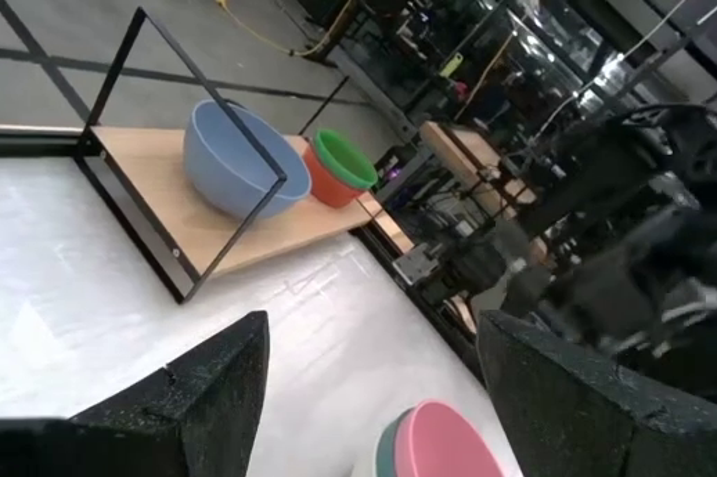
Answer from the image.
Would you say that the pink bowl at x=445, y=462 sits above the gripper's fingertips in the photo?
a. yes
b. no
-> b.
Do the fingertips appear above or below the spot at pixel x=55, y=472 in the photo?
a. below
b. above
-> b.
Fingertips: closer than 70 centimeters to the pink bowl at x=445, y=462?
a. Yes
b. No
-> a.
